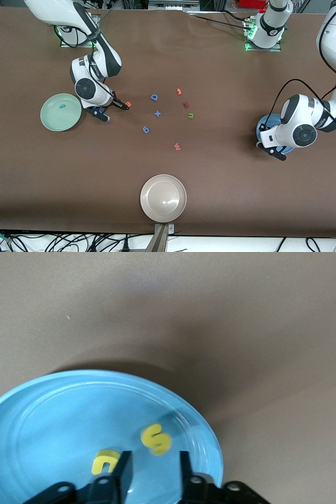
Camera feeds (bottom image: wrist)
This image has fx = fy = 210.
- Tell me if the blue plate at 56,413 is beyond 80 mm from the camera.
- yes
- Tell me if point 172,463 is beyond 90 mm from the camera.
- yes
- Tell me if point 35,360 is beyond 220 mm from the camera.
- no
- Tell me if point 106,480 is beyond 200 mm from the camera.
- no
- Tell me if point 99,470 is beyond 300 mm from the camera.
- no
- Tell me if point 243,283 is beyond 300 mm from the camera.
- no
